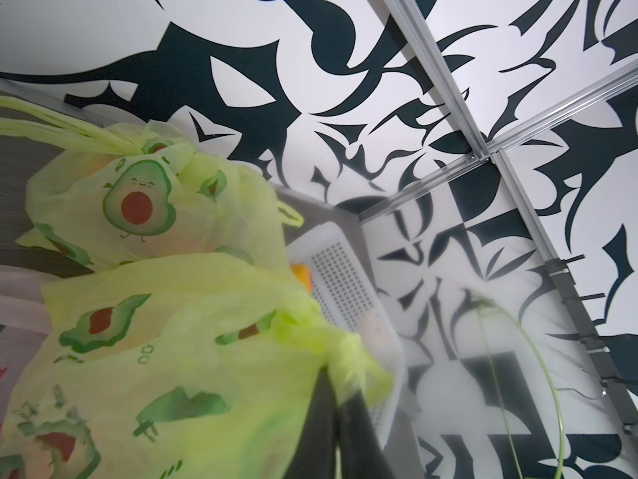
- Give me the depth of the white basket at (340, 270).
- approximately 24.0 inches
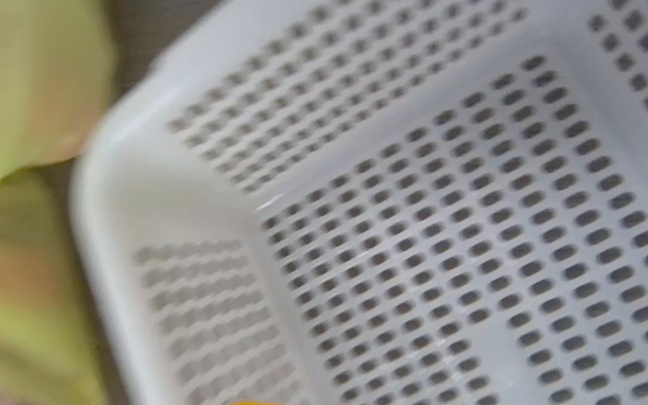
- Give me the depth of the surface at (572, 172).
- approximately 8.8 inches
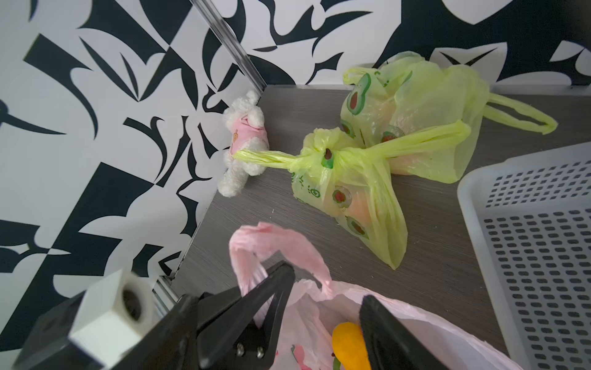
- Give me the depth of the surface at (187, 177).
- approximately 26.5 inches
